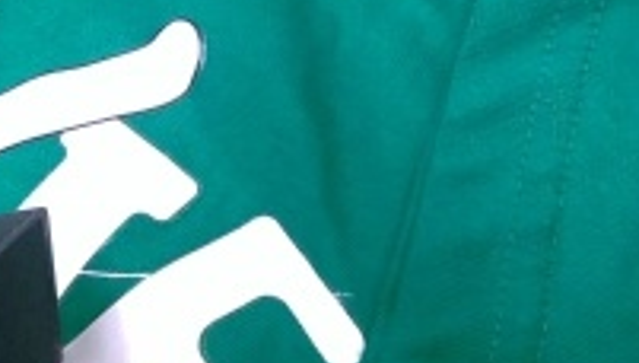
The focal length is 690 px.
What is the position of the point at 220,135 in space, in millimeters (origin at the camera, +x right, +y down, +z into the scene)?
(-16, -7, 110)

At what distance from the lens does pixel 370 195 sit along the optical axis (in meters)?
0.106

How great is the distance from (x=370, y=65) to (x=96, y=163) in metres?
0.047

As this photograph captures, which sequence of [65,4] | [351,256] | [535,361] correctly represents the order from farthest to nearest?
[65,4], [351,256], [535,361]

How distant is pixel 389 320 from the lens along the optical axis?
0.092 metres

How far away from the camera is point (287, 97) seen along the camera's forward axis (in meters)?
0.113

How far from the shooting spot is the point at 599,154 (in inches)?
3.87

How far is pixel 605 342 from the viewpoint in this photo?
8.3 centimetres

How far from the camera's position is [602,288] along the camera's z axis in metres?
0.086

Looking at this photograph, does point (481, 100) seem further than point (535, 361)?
Yes

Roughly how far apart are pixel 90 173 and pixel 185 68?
0.024 metres

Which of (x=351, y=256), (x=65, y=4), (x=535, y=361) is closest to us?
(x=535, y=361)

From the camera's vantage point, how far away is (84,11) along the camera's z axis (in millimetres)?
122

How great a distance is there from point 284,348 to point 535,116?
51 mm

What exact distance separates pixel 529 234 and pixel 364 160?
0.028m

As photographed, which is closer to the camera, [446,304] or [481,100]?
[446,304]

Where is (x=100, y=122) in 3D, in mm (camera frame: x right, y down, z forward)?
(-35, -9, 111)

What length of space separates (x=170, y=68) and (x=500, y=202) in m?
0.058

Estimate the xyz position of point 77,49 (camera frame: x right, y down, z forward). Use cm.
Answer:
(-4.1, -2.3, 11.8)

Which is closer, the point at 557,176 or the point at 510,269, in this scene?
the point at 510,269

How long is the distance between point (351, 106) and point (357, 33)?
15 mm

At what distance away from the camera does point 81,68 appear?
116 millimetres

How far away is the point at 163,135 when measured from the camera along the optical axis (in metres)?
0.110
